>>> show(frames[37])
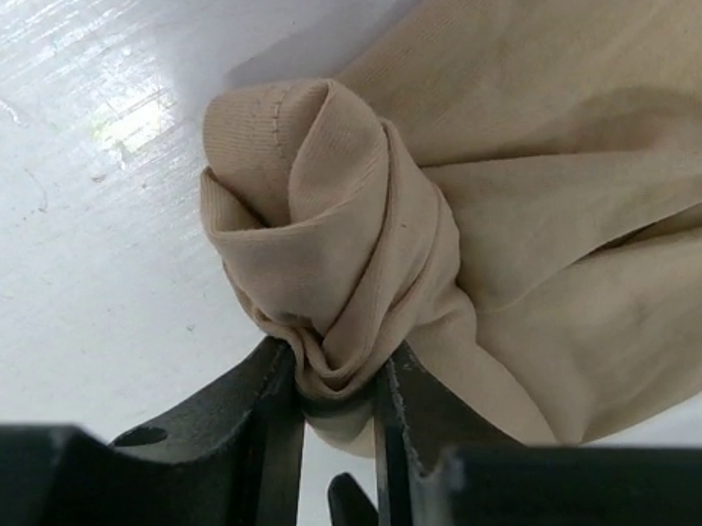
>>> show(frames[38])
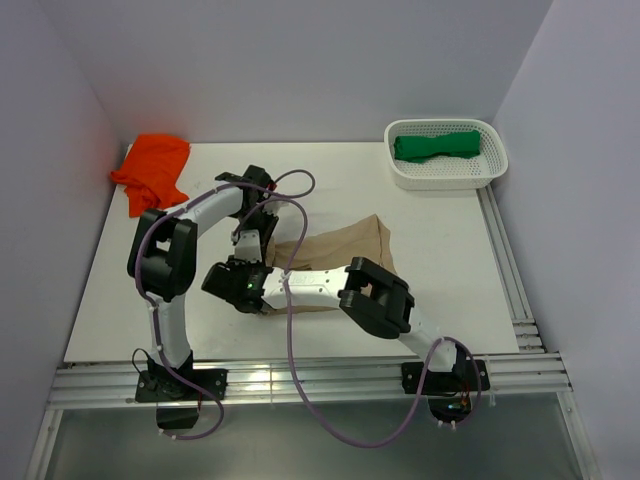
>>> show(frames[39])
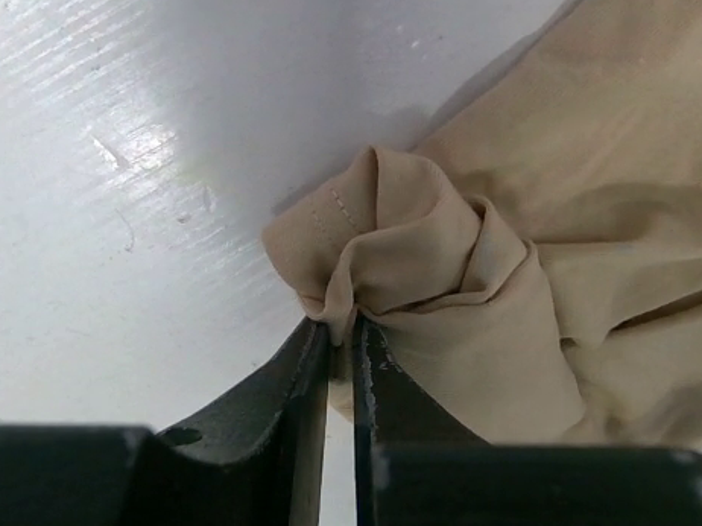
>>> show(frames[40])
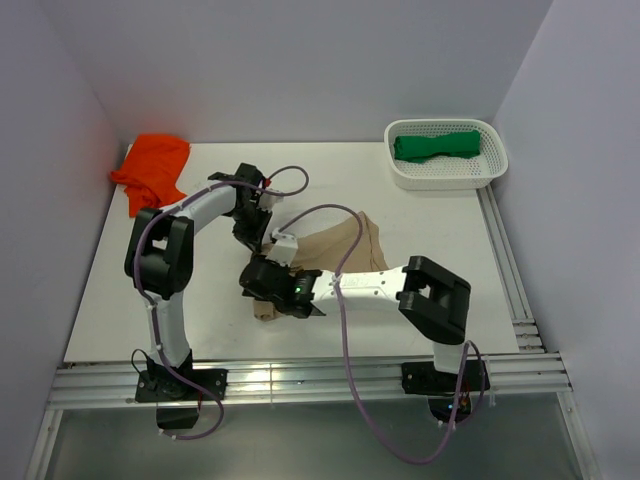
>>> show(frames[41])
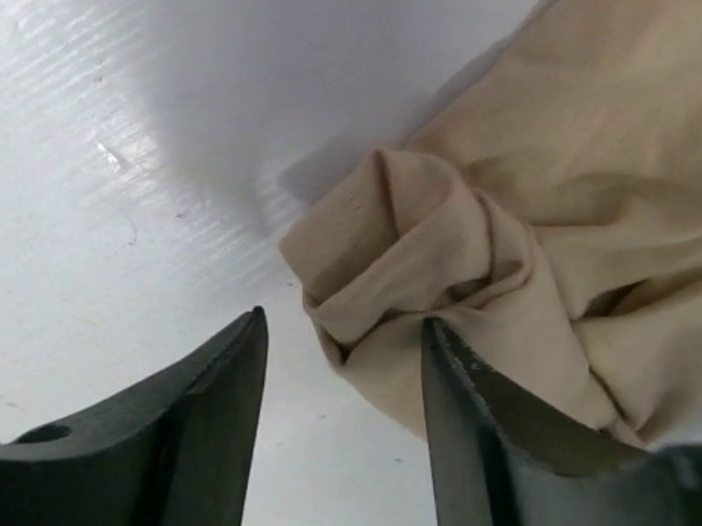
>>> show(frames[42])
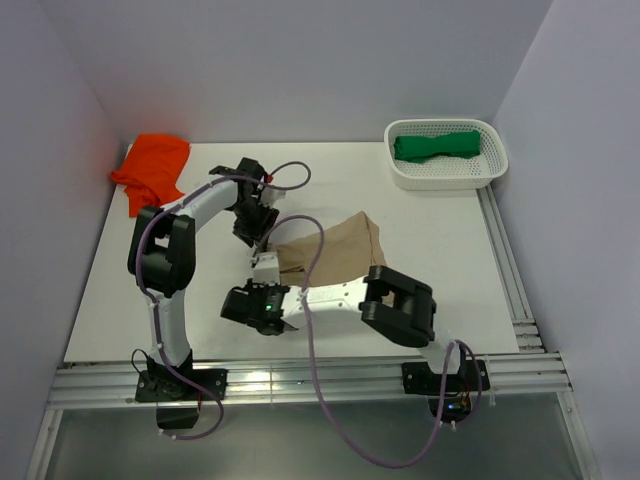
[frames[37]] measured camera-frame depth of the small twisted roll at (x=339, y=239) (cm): 11.6
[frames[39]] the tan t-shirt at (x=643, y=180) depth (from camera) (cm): 15.4
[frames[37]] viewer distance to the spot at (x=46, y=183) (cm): 13.9
